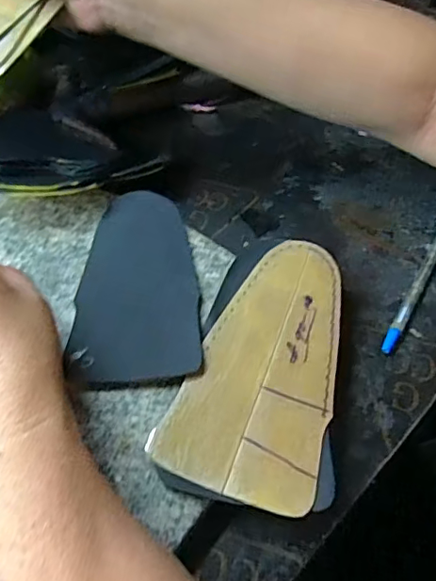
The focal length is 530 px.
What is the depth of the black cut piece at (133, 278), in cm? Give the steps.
Opposite edges: (133, 192), (133, 387)
Actual span ≈ 13.1 cm
Apparent span = 387 − 192 = 195 px
Distance from the camera = focal length × actual span ÷ apparent span = 530 × 13.1 ÷ 195 = 35.6 cm
